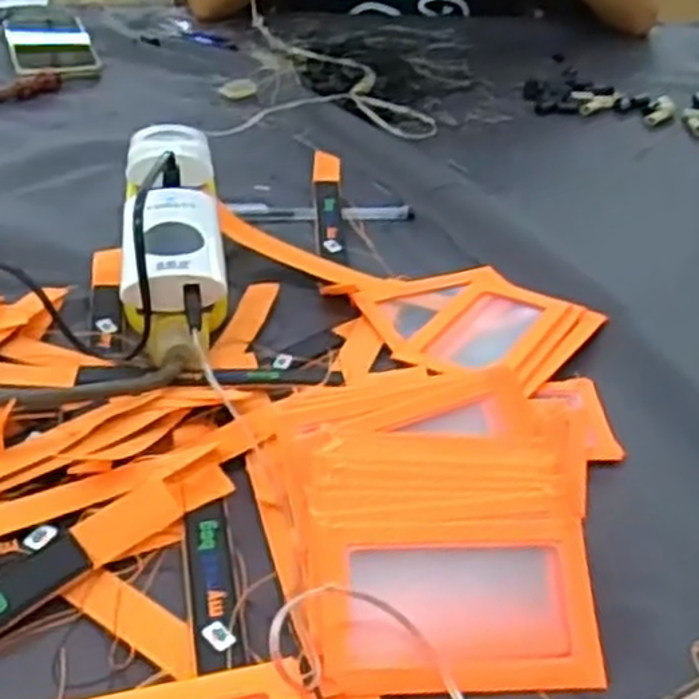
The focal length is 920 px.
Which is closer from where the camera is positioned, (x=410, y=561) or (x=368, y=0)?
(x=410, y=561)

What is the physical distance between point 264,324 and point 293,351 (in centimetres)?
3.1

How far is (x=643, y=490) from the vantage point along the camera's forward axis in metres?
0.440

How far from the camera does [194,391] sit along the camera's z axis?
1.507 feet

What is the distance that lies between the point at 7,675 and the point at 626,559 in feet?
0.836

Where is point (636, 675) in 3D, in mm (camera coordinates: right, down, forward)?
(109, 124, 354)

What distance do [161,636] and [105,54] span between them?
27.13 inches

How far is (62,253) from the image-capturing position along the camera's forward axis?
0.589m

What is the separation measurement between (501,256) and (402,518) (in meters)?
0.290

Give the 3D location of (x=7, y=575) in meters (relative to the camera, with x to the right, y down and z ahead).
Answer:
(-0.133, 0.088, 0.361)

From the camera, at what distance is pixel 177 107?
2.640 ft

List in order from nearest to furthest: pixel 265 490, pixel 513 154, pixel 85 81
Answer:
pixel 265 490, pixel 513 154, pixel 85 81

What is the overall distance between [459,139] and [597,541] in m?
0.448

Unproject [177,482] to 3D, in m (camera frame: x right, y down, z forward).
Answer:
(-0.076, 0.058, 0.405)

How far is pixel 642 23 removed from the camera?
1028 mm

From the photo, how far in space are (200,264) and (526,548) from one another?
0.233 m

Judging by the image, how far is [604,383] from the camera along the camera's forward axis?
499 millimetres

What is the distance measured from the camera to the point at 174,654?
1.129ft

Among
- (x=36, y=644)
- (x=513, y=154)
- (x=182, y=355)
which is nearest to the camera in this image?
(x=36, y=644)

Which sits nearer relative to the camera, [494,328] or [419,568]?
[419,568]

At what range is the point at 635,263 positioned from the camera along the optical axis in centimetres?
61.7

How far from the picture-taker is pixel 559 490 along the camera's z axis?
0.382 m
